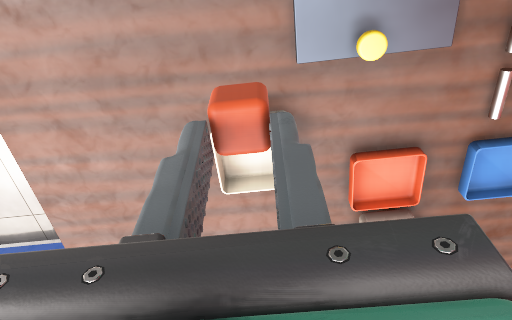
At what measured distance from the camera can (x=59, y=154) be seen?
548 mm

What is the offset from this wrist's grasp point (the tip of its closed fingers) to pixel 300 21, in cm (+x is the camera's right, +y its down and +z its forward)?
(6.2, -15.9, 27.5)

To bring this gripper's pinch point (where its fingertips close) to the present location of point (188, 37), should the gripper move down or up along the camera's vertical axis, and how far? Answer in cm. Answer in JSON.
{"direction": "up", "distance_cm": 14.5}

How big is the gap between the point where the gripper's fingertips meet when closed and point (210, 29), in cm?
33.0

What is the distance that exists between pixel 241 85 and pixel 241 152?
32mm

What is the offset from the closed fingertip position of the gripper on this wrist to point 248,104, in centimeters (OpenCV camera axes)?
(0.4, -1.3, -0.8)

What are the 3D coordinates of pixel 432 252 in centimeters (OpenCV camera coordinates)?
(3.4, 1.8, 6.9)

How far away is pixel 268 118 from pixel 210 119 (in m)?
0.026

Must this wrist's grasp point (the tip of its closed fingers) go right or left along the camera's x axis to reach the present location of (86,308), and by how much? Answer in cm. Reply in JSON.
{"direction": "left", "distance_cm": 2.5}

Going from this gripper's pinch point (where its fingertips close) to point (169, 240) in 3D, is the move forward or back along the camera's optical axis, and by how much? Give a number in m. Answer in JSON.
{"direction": "back", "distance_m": 0.084}

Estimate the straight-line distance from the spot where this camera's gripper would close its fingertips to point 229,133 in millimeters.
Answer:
5

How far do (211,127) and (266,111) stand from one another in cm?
2.6

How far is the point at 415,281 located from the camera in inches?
2.53

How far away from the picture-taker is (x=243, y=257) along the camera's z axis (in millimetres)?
73

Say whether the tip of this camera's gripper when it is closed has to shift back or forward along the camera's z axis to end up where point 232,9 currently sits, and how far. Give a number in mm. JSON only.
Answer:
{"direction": "forward", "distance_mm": 276}

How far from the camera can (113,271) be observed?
0.074m

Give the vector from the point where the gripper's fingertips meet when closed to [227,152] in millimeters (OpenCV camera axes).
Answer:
(-6, 8, 4)

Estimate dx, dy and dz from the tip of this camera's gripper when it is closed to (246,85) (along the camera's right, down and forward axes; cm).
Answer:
(0.2, -2.4, 0.7)

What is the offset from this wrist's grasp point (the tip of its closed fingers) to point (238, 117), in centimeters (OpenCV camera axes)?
(-0.1, -0.8, -0.6)

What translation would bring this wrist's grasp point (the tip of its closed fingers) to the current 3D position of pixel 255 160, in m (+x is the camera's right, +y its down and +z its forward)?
(0.006, 0.012, 0.390)
